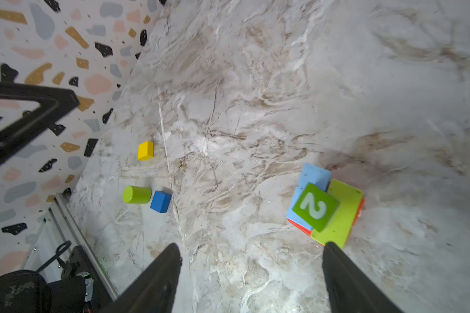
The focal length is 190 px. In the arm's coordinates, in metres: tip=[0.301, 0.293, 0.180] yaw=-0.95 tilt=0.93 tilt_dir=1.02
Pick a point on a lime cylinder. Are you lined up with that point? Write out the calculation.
Lime cylinder: at (136, 194)
Where the gripper would land if lowered vertically: (305, 235)
Gap right in the image: about -0.298 m
Gap up in the image: about 0.057 m
Image right, in the arm's axes = (cos(yaw), sin(yaw)) = (cos(-0.95), sin(-0.95)) = (0.582, -0.813)
Image up, in the arm's axes = (-sin(yaw), cos(yaw)) = (0.813, 0.582)
Move = gap right * image right + gap up * image up = -0.298 * (0.582, -0.813) + 0.057 * (0.813, 0.582) = (-0.127, 0.275) m
New position = tip + move = (0.301, 0.293) + (-0.127, 0.275) = (0.174, 0.568) m
Distance to move = sqrt((-0.127)^2 + 0.275^2) = 0.303 m
Lined up (within 0.02 m)? 0.303 >= 0.02, so no
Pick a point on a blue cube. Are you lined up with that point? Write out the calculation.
Blue cube: at (161, 198)
Where the gripper would land if lowered vertically: (305, 235)
Gap right in the image: about -0.251 m
Gap up in the image: about 0.049 m
Image right, in the arm's axes = (cos(yaw), sin(yaw)) = (cos(-0.95), sin(-0.95)) = (0.582, -0.813)
Image up, in the arm's axes = (-sin(yaw), cos(yaw)) = (0.813, 0.582)
Move = gap right * image right + gap up * image up = -0.251 * (0.582, -0.813) + 0.049 * (0.813, 0.582) = (-0.106, 0.233) m
New position = tip + move = (0.301, 0.293) + (-0.106, 0.233) = (0.195, 0.526) m
Distance to move = sqrt((-0.106)^2 + 0.233^2) = 0.256 m
Lined up (within 0.02 m)? 0.256 >= 0.02, so no
